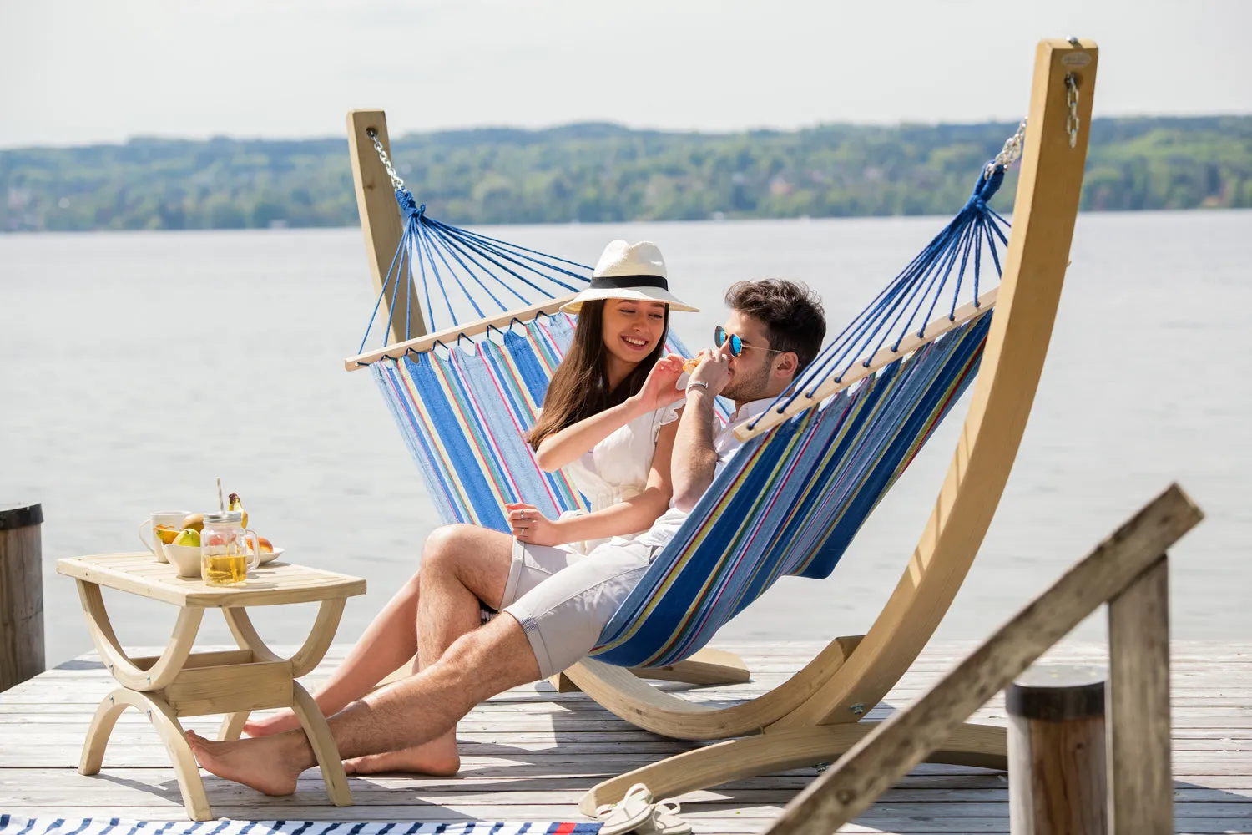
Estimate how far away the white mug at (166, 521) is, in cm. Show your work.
Endpoints: (181, 510), (158, 562)
Actual size ≈ 11.5 cm
Size in pixels = √((181 − 158)² + (562 − 510)²) = 57 px
Focal length ≈ 3100 px
Depth = focal length × actual size / size in pixels = 3100 × 11.5 / 57 = 625.4 cm
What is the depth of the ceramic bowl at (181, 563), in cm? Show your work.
Endpoints: (163, 552), (201, 552)
Actual size ≈ 7.3 cm
Size in pixels = 201 − 163 = 38 px
Depth = focal length × actual size / size in pixels = 3100 × 7.3 / 38 = 595.5 cm
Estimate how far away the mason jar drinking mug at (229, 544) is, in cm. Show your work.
Endpoints: (229, 512), (229, 587)
Actual size ≈ 13.9 cm
Size in pixels = 587 − 512 = 75 px
Depth = focal length × actual size / size in pixels = 3100 × 13.9 / 75 = 574.5 cm
